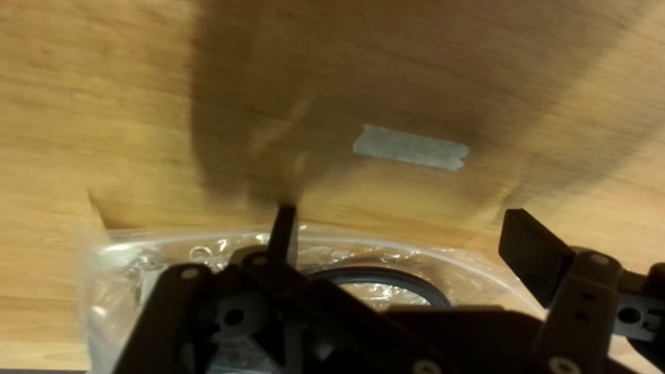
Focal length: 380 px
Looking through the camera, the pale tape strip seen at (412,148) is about 126 millimetres away.
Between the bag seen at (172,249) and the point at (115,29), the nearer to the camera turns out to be the point at (115,29).
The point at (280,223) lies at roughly 139 millimetres from the camera.
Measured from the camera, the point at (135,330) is 86 millimetres away.
